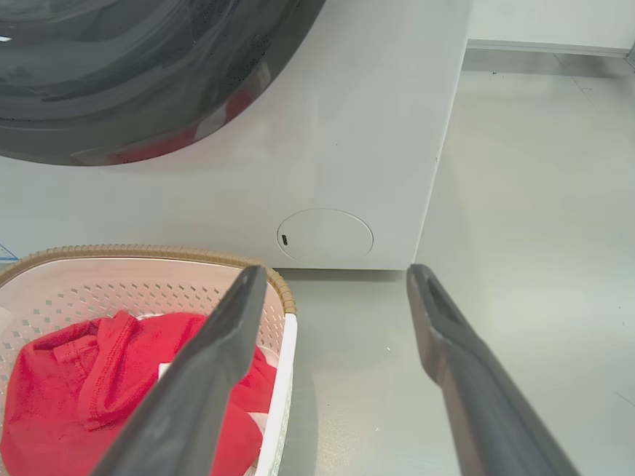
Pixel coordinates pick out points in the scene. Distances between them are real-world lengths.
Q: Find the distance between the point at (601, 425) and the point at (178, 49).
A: I'd say 20.2 inches.
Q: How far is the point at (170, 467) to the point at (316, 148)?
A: I'd say 11.8 inches.
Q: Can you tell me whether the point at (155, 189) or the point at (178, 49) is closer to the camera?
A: The point at (178, 49).
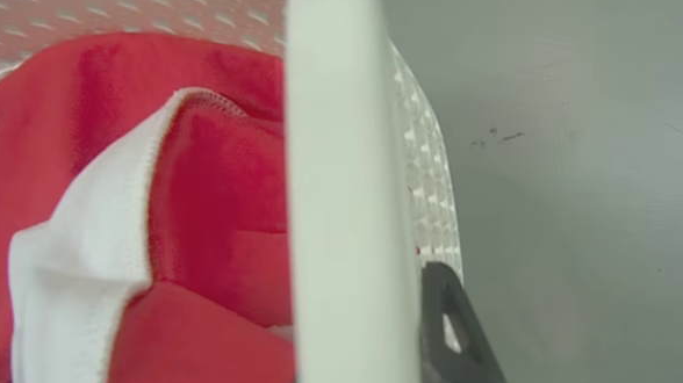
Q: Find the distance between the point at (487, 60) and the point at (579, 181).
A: I'd say 3.8 inches.
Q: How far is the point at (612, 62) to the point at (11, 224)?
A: I'd say 12.8 inches.
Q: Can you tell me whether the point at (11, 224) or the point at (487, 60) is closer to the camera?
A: The point at (11, 224).
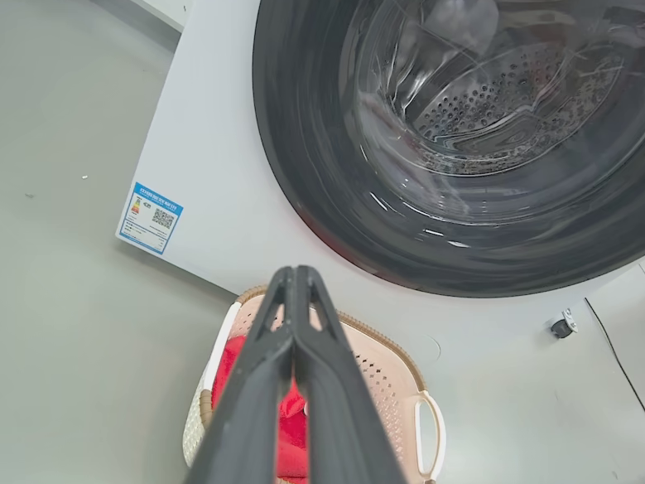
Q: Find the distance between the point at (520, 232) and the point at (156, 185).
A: I'd say 18.6 inches.
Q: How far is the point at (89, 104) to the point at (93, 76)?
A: I'd say 4.5 inches.
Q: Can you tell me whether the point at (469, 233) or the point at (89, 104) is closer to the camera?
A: The point at (469, 233).
